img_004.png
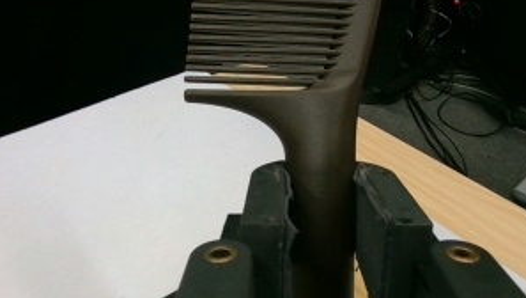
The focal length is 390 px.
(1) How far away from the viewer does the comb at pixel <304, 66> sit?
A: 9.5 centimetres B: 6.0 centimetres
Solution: A
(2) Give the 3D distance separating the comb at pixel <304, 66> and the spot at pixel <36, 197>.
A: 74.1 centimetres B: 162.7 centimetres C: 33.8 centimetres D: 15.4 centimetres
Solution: C
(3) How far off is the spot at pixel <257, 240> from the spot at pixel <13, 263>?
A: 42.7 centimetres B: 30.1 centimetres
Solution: B
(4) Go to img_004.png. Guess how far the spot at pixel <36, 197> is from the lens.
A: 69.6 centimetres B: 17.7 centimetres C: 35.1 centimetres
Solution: C
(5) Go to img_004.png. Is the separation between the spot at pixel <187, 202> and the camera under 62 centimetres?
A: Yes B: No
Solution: A
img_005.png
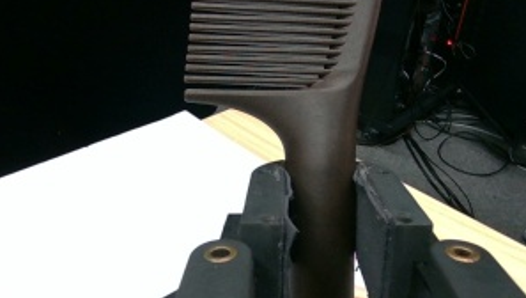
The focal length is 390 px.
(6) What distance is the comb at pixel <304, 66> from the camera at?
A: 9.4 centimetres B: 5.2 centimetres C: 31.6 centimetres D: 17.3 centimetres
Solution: A
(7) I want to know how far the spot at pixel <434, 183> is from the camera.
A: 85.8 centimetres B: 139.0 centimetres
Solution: B
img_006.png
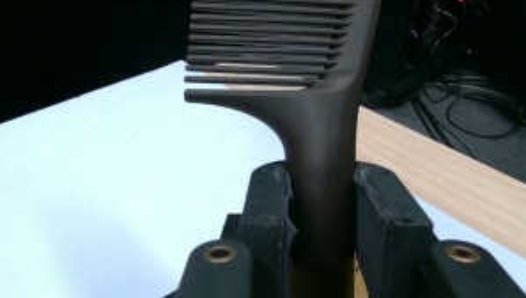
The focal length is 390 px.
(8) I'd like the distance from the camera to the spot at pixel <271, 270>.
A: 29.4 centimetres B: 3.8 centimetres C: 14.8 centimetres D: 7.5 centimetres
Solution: D
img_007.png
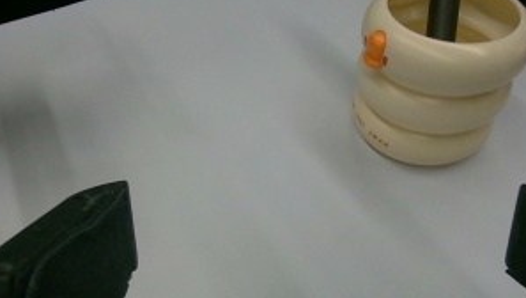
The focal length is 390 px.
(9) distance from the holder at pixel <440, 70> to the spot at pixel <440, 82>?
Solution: 0.7 centimetres
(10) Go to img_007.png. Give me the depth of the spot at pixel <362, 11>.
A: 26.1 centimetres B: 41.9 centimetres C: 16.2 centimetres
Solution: B
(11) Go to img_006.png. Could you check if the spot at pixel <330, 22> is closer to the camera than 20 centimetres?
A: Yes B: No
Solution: A
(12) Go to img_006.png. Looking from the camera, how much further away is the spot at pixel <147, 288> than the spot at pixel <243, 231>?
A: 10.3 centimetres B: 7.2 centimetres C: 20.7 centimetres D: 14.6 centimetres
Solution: D
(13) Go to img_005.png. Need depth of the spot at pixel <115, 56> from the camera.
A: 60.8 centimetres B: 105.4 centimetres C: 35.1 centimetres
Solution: A
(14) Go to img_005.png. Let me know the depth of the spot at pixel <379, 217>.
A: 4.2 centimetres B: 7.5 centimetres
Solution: B
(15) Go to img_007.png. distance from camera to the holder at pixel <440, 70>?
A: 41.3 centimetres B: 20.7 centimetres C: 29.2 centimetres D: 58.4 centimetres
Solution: B
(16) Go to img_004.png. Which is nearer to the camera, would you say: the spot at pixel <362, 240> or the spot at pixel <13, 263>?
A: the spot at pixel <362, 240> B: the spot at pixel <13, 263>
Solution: A
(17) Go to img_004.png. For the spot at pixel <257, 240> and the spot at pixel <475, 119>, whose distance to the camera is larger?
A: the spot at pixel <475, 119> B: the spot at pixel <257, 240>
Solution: A
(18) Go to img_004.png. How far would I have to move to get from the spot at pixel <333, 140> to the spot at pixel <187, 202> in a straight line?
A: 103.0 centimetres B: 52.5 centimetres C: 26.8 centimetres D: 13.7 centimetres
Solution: C
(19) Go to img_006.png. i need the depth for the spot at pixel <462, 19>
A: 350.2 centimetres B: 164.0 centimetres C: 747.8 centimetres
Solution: B
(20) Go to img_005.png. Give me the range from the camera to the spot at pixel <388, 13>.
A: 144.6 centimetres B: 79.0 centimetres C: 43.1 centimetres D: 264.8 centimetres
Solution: A
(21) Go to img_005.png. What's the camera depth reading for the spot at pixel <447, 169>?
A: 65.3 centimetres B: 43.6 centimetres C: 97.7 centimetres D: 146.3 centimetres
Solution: D
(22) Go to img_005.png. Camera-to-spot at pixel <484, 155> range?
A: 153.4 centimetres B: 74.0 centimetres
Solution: A
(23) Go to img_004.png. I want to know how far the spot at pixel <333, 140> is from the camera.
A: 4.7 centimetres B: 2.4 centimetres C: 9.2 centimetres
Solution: C
